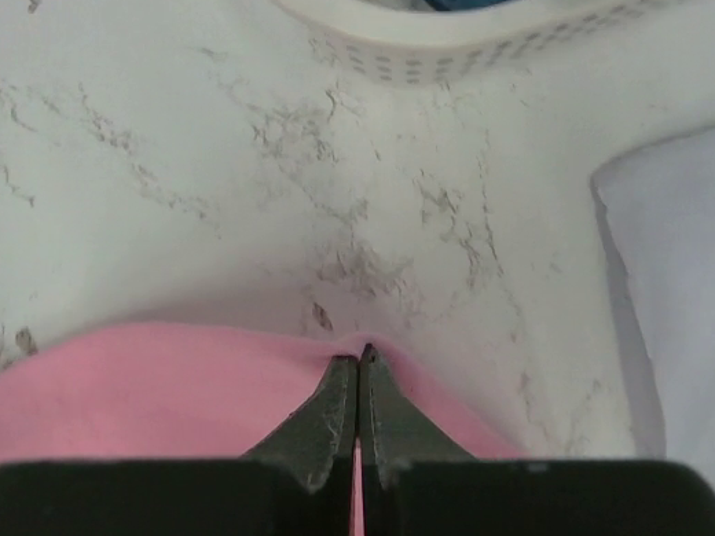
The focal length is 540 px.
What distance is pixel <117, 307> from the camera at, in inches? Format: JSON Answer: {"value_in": 9.2}
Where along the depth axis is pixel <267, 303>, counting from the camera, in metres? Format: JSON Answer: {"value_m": 0.232}
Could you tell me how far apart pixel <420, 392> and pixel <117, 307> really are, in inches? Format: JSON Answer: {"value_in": 5.3}
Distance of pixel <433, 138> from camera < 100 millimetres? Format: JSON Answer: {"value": false}
